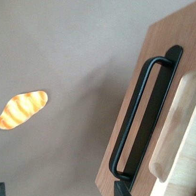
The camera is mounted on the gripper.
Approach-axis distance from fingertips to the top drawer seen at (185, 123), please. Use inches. 1.9
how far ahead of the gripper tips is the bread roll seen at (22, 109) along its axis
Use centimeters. 29.5
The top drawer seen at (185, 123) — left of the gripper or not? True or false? false
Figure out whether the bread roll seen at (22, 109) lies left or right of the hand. left
